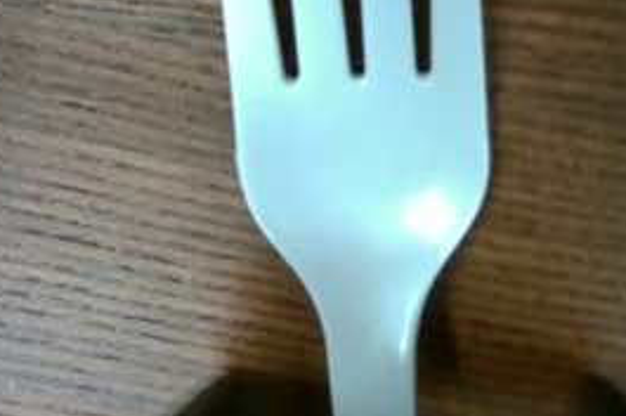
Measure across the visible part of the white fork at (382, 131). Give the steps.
True span ≈ 2.7 cm
Opposite edges: (238, 145), (485, 122)
Span in the image = √((485 - 238)² + (145 - 122)²) = 248 px
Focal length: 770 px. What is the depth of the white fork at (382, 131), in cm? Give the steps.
Depth = focal length × true span / span in the image = 770 × 2.7 / 248 = 8.4 cm
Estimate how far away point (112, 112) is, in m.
0.087
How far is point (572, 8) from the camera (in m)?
0.084
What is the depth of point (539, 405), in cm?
9.9
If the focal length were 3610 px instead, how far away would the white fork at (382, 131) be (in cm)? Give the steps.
Depth = focal length × true span / span in the image = 3610 × 2.7 / 248 = 39.3 cm
